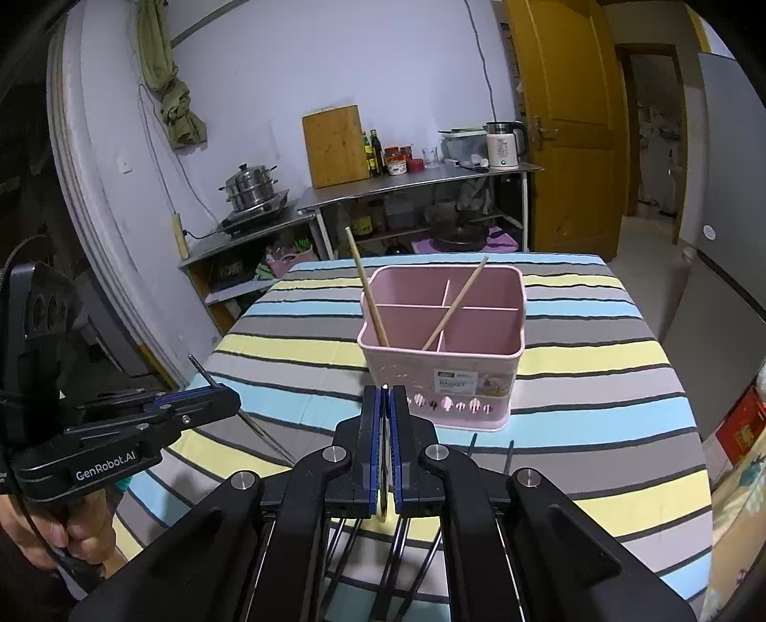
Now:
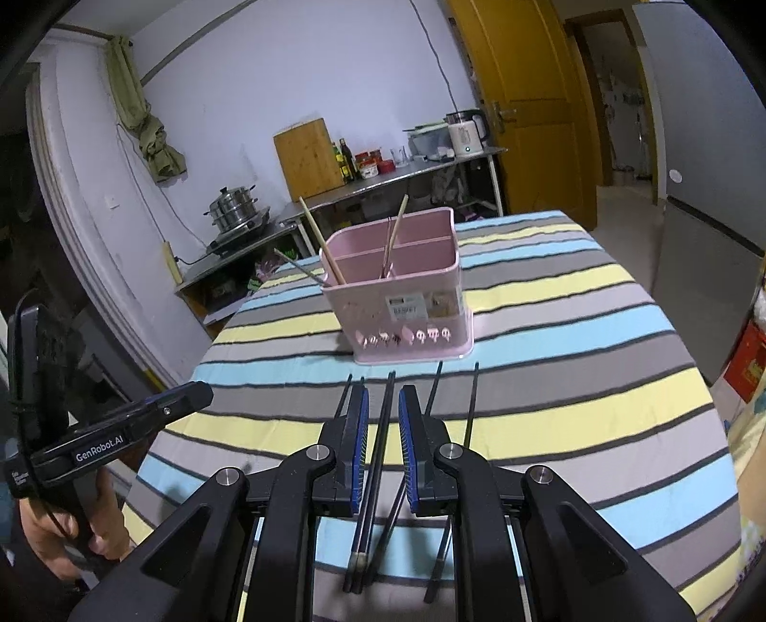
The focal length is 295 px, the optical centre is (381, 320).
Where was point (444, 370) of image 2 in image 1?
[478, 443]
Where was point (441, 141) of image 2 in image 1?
[476, 149]
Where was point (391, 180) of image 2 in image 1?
[420, 183]
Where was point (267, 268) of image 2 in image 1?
[279, 255]
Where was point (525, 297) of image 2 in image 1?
[566, 367]
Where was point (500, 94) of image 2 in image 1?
[543, 110]
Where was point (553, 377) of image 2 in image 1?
[583, 467]
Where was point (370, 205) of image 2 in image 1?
[393, 204]
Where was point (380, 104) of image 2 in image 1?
[418, 100]
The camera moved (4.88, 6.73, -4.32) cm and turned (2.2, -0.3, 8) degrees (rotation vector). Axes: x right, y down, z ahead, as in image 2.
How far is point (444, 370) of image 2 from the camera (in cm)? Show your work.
Same point in image 1: (478, 443)
Lens distortion: too large to triangulate
Depth ≈ 30.7 cm
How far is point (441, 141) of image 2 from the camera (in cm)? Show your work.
Same point in image 1: (476, 149)
Lens distortion: too large to triangulate
Depth ≈ 135.6 cm
